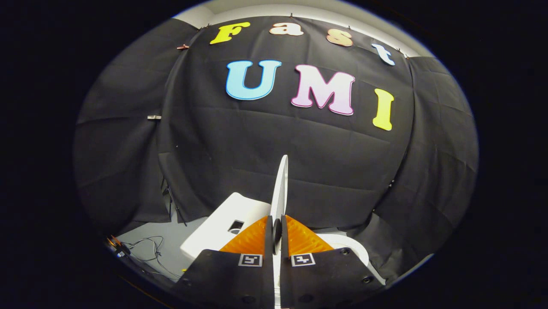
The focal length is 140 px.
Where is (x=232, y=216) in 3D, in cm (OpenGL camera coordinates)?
(-16.2, -24.6, -43.2)

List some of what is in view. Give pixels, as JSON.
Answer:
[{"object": "toilet lid", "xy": [280, 189]}]

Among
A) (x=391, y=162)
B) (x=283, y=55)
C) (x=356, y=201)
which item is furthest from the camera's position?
(x=356, y=201)

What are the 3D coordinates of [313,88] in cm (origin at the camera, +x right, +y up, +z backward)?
(21.1, 46.3, -70.1)

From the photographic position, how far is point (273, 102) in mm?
750

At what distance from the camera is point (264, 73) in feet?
2.265

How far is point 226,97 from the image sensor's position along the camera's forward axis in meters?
0.746

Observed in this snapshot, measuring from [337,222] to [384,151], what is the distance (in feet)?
2.595

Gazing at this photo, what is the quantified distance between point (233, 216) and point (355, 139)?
81.6cm

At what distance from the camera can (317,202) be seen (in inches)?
37.12

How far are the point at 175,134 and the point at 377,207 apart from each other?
1832mm

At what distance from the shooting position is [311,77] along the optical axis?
677 mm

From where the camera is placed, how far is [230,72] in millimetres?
686

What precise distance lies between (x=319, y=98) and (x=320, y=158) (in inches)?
16.71

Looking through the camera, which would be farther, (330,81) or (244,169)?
(244,169)

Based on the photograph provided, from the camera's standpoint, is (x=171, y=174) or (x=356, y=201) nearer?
(x=171, y=174)

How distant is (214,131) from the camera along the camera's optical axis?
0.815 m

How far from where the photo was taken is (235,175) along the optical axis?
0.915 m
